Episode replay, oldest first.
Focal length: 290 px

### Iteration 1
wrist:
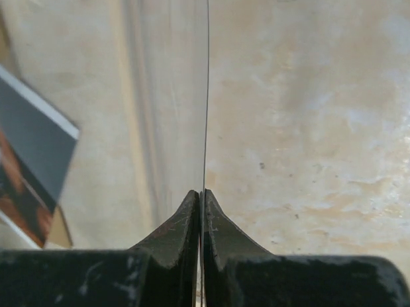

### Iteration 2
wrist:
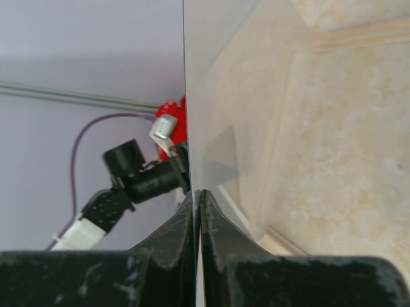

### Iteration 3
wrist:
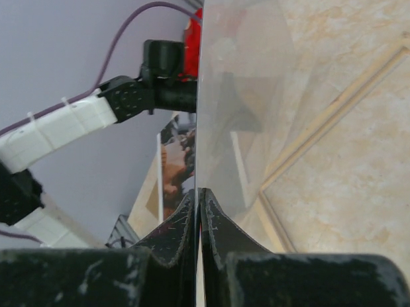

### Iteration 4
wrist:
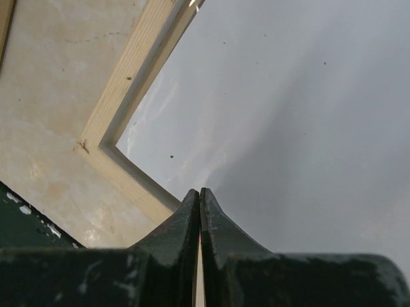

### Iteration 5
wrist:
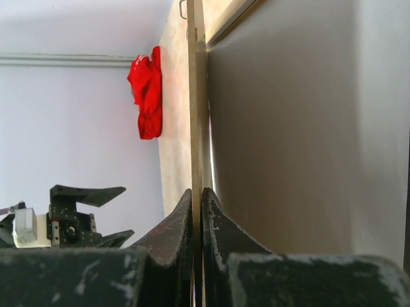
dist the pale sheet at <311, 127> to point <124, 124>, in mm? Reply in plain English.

It comes to 817 mm.

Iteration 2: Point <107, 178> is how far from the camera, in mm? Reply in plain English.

935 mm from the camera.

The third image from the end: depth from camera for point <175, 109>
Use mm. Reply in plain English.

It's 522 mm away.

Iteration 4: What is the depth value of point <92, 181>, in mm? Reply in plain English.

About 211 mm.

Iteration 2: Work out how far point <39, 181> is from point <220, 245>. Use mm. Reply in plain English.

Looks like 919 mm.

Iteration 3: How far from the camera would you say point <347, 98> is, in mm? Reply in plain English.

440 mm or so.

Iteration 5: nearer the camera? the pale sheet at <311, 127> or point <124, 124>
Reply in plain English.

Pretty sure it's the pale sheet at <311, 127>.

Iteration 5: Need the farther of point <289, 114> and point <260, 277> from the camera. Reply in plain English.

It's point <289, 114>.

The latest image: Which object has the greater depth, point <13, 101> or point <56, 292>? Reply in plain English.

I think point <13, 101>.

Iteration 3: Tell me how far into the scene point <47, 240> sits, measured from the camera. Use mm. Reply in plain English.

Close to 501 mm.

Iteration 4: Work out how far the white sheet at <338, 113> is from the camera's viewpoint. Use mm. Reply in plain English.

I'd estimate 146 mm.

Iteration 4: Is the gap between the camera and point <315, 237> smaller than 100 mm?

No.

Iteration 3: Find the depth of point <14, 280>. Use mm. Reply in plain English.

31 mm.

